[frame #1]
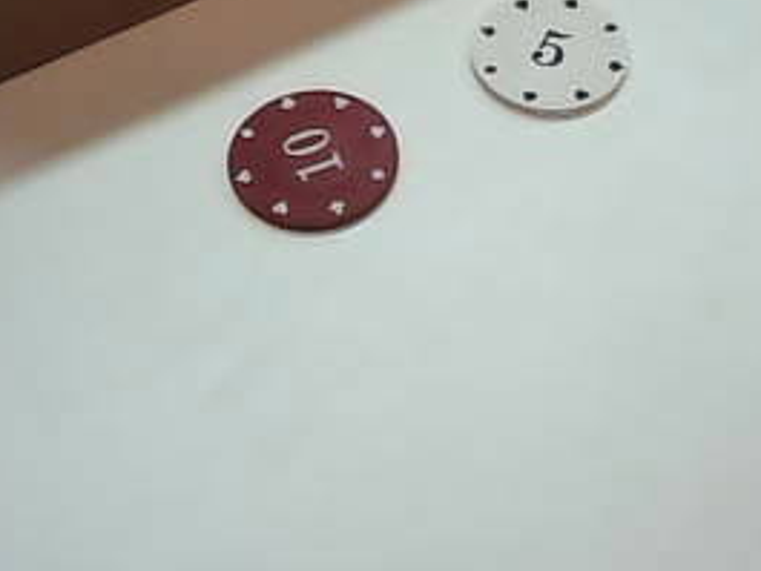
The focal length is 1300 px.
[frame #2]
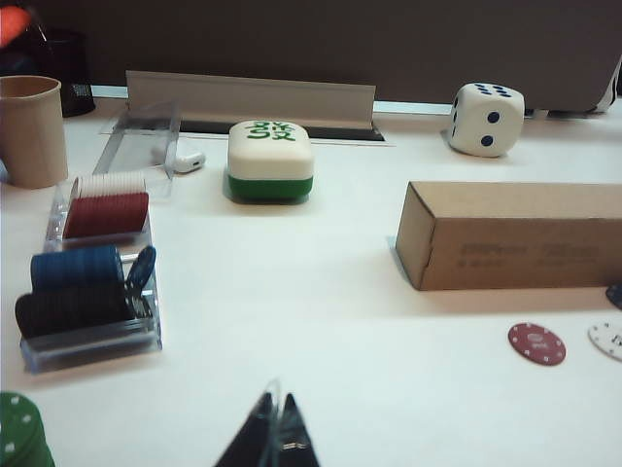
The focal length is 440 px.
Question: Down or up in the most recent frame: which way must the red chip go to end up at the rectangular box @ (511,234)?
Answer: up

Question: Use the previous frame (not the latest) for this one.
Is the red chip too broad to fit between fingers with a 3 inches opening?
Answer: no

